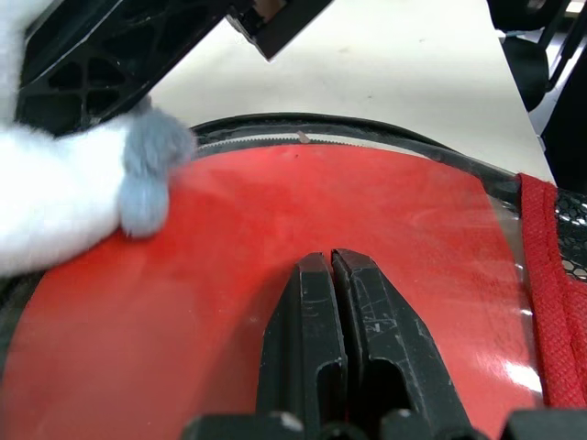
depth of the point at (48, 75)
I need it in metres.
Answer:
0.085
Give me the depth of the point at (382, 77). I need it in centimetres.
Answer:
23.9
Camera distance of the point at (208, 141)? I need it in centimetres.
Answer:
14.7
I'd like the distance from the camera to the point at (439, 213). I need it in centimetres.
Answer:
12.4
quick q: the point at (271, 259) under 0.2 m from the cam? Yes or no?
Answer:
yes
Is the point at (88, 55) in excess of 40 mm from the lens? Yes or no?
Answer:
yes
